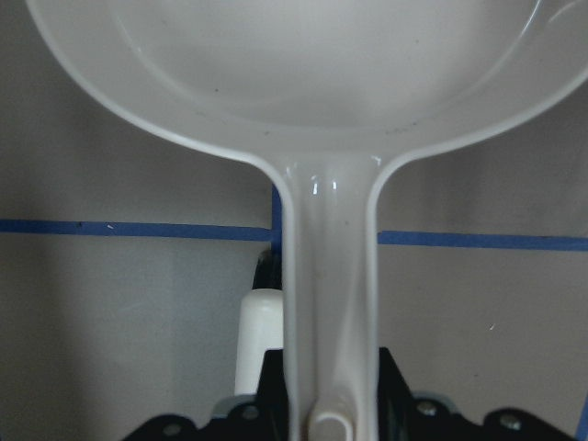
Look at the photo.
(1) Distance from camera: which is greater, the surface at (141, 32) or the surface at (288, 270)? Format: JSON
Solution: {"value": "surface at (141, 32)"}
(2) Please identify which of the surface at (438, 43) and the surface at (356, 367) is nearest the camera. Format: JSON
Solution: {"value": "surface at (356, 367)"}
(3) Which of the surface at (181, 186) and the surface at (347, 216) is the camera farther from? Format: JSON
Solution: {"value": "surface at (181, 186)"}
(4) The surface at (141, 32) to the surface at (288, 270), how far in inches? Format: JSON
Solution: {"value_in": 5.0}
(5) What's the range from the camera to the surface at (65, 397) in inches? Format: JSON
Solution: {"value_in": 13.4}
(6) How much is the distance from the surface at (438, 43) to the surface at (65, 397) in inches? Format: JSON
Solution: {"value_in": 14.4}
